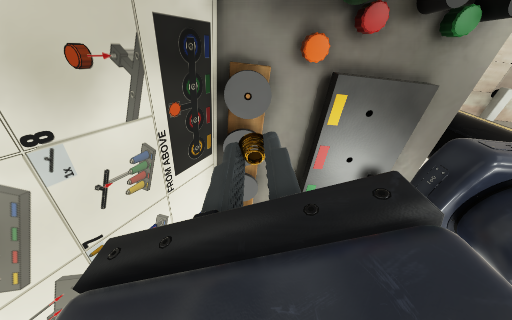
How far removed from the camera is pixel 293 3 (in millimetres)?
210

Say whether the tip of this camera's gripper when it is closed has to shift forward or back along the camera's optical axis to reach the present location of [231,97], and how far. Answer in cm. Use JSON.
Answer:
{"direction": "forward", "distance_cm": 8.3}

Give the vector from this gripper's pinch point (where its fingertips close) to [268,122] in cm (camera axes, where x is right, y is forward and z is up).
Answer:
(2.0, 12.6, 4.5)

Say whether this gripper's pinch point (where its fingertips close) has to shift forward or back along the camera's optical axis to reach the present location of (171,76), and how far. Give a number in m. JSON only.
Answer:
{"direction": "forward", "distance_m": 0.031}

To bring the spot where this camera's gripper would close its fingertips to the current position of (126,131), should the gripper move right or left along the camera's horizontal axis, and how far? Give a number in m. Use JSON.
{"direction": "left", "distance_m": 0.109}

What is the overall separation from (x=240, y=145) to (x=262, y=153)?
0.022m

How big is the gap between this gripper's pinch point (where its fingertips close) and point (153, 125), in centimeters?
10.4

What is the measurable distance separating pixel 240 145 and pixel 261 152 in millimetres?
22

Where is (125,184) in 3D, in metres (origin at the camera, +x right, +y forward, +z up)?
(-0.122, 0.183, -0.023)

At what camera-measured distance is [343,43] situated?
23.1cm

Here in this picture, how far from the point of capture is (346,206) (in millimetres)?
57

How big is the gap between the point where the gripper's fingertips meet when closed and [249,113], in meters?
0.107

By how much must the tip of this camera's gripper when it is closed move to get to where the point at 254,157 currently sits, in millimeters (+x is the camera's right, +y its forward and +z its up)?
(1, 7, -7)

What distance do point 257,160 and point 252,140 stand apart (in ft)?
0.056

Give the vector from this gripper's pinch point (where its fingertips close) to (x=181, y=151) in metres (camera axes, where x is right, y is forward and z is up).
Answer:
(-0.087, 0.077, 0.001)

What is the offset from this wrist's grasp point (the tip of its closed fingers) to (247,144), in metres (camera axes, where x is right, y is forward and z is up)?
(-0.005, -0.007, 0.002)

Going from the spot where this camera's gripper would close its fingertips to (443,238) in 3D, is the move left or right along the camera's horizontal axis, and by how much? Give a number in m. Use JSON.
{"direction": "right", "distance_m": 0.042}

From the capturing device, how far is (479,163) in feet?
0.980

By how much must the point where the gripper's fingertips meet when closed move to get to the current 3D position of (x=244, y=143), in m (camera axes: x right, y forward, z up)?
(-0.007, -0.005, 0.003)

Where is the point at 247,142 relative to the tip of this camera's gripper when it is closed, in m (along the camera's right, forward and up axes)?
(-0.005, -0.007, 0.004)
